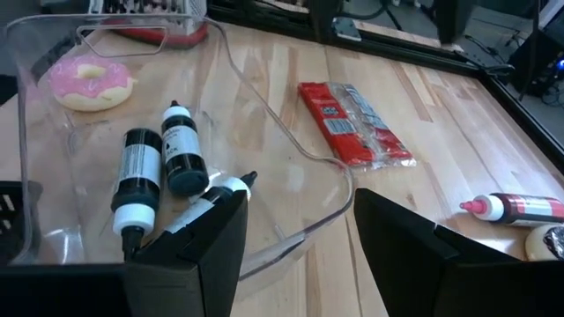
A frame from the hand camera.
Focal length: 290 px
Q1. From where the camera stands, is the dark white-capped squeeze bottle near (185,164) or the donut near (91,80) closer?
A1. the dark white-capped squeeze bottle

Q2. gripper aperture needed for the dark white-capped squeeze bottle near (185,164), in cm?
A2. Roughly 3.1 cm.

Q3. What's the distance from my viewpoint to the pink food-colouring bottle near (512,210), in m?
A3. Estimated at 0.304 m.

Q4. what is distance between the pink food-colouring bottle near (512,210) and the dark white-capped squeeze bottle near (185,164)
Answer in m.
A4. Around 0.339 m.

